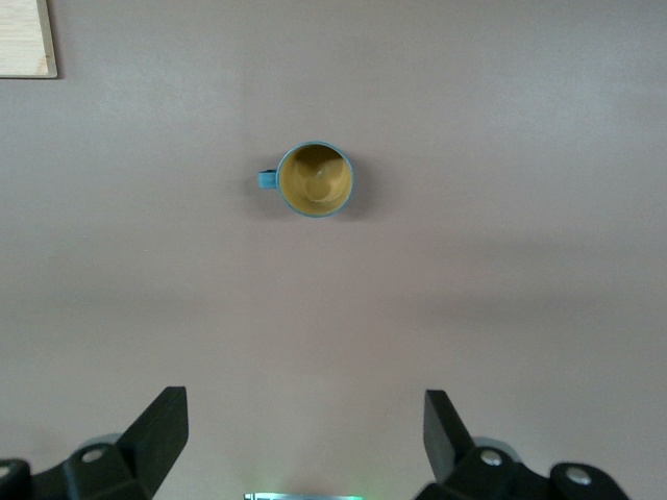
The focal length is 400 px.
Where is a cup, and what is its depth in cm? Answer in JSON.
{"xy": [314, 177], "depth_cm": 52.3}
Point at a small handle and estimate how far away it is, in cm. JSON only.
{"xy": [267, 179], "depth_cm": 48.8}
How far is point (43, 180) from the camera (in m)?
0.53
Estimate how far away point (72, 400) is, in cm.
61.8
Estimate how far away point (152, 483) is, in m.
0.12
